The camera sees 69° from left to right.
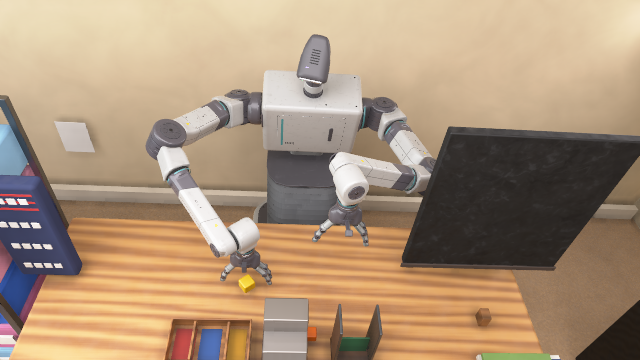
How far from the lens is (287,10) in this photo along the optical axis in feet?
6.49

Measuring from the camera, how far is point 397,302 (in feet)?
5.04

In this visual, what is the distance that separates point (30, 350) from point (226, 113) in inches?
35.68

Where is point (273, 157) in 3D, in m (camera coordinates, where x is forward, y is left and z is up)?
(1.884, 0.189, 0.092)

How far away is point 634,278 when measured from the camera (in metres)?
2.63

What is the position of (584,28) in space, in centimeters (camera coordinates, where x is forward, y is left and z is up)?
(207.8, -118.9, 68.1)

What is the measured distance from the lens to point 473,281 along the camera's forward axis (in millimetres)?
1621

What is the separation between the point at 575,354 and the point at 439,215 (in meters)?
1.49

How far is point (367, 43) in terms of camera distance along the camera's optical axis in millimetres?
2100

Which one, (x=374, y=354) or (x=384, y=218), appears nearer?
(x=374, y=354)

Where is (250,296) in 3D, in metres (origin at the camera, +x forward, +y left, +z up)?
(1.506, 0.226, -0.379)

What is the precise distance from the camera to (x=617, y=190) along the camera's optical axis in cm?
286.1

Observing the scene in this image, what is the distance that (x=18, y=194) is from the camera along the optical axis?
122.0 centimetres

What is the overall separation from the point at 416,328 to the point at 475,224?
0.39 m

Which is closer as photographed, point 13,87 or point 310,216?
point 310,216

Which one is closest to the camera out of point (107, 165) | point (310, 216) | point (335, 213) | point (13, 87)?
point (335, 213)

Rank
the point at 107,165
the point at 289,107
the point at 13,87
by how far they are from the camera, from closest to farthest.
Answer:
the point at 289,107 < the point at 13,87 < the point at 107,165

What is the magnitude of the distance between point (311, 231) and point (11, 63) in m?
1.61

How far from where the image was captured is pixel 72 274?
1.49 m

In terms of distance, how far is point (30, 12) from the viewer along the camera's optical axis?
1953 millimetres

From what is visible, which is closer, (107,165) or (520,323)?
(520,323)

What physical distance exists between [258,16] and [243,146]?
2.477 ft

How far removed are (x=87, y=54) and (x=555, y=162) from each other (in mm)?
1964
